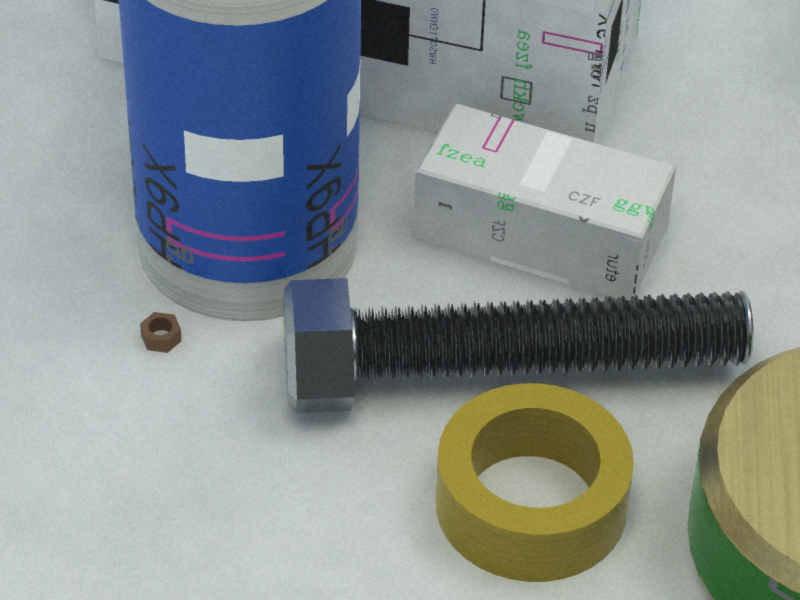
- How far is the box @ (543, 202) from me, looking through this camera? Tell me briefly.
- 68 centimeters, roughly.
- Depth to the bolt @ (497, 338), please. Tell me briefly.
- Estimated at 66 centimeters.
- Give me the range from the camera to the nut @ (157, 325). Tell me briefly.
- Roughly 68 centimeters from the viewpoint.
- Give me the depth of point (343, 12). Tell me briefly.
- That's 63 centimeters.
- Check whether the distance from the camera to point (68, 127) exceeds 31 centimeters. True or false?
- true
